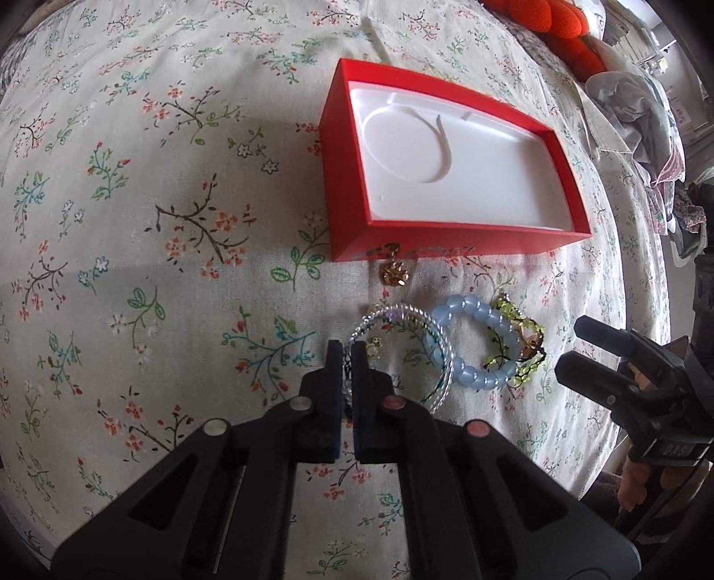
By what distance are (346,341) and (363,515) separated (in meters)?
0.11

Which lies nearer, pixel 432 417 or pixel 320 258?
pixel 432 417

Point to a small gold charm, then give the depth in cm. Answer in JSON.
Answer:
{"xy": [394, 275], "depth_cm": 15.4}

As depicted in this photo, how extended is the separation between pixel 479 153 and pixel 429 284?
0.09 metres

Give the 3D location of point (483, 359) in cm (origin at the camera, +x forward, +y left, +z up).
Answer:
(15.6, -8.9, -5.1)

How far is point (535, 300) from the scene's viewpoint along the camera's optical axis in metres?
0.18

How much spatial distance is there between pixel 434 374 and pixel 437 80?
0.17 metres

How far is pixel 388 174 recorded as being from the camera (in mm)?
121

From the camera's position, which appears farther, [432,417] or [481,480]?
[432,417]

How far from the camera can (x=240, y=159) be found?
0.440 ft

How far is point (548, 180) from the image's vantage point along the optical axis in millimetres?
153

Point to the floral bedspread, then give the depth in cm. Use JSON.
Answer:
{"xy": [156, 201], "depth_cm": 11.5}

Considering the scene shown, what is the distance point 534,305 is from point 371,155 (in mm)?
173

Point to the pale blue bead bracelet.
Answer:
(473, 344)

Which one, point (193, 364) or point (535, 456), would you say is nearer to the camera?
point (193, 364)

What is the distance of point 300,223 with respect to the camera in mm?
142

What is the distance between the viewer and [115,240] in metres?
0.10

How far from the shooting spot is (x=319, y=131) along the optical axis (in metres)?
0.15

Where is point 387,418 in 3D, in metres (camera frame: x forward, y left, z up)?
(0.072, -0.012, -0.040)

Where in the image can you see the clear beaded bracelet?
(404, 352)

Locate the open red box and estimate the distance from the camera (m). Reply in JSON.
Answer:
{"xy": [352, 196], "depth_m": 0.103}

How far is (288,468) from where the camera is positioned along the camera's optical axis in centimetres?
5.4

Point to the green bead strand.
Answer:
(526, 370)
